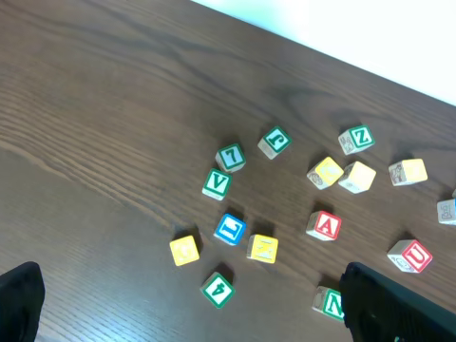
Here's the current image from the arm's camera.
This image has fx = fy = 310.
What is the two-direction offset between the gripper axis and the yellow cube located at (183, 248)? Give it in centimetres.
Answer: In the gripper frame, pointing the fingers straight at the yellow cube located at (183, 248) calls for a shift of 0.7 cm left and 18.1 cm down.
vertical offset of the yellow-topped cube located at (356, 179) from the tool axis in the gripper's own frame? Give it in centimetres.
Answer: The TCP, moving up or down in gripper coordinates to center on the yellow-topped cube located at (356, 179), needs to go 11.7 cm down.
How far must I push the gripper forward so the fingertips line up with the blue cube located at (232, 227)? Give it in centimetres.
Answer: Still 24.8 cm.
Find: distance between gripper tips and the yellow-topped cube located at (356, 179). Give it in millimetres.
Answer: That's about 386 mm.
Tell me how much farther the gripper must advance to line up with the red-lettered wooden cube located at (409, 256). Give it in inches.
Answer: Approx. 9.0 in.
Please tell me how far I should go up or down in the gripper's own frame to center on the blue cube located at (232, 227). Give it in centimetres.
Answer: The up/down move of the end effector in its own frame that lines it up with the blue cube located at (232, 227) is 16.3 cm down.
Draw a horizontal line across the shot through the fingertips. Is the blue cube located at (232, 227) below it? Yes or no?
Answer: No.
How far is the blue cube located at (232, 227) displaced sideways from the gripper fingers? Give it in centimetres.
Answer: It comes to 5.4 cm right.
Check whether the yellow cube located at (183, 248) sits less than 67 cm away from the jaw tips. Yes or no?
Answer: Yes
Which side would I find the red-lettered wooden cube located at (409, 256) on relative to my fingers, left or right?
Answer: That's right.
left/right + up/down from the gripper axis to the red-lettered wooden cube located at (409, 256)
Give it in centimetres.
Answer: Move the gripper 27.9 cm right and 19.4 cm down.
